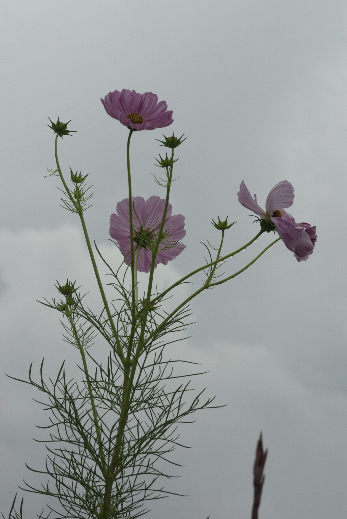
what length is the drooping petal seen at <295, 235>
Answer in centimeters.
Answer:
4.6
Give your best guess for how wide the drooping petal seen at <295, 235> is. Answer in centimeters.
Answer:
2.9
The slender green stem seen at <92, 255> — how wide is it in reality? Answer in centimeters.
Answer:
0.3
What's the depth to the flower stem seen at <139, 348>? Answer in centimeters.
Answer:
63.7
